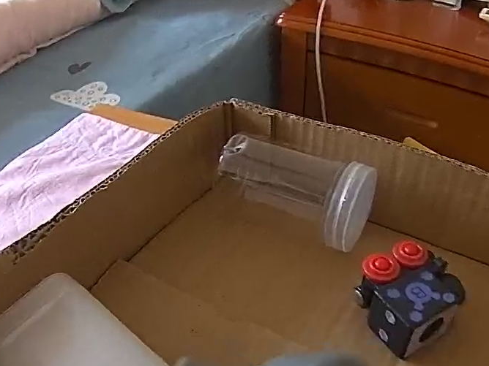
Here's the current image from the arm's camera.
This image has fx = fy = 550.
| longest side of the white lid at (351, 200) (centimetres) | 5.2 |
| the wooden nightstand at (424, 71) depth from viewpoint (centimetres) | 80.2 |
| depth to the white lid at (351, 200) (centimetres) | 30.0 |
